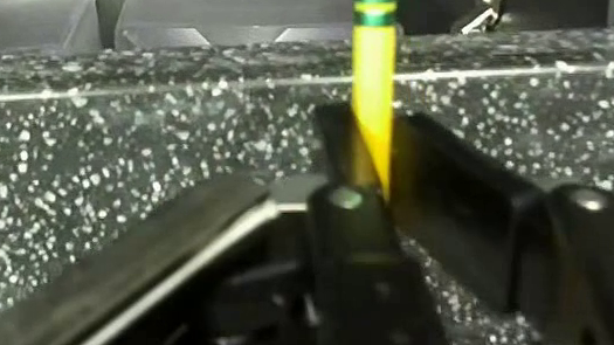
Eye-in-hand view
Question: how far away is the surface at (387, 165) from the surface at (338, 332)
[centimetres]
Answer: Roughly 7.4cm

Question: Calculate the distance from the surface at (54, 98) to the surface at (163, 174). [centimetres]
Answer: Roughly 3.4cm

Question: Order the surface at (163, 174) and the surface at (352, 255) by distance to the camera: which is closest?
Answer: The surface at (352, 255)

Question: What depth would a depth sensor at the camera report for the surface at (54, 98), in centimetres?
Answer: Roughly 21.2cm

Question: What's the distance to the surface at (442, 76) from the camera position, in centimetres?
Answer: Roughly 20.4cm

Question: Which is closer to the camera if you compare the surface at (338, 332) and the surface at (387, 165)?
Answer: The surface at (338, 332)

Question: Distance of the surface at (352, 255) relative to the surface at (442, 76), in centimetres?
Answer: Roughly 10.3cm

Question: Say the depth of the surface at (56, 326). [centimetres]
Answer: Roughly 9.4cm

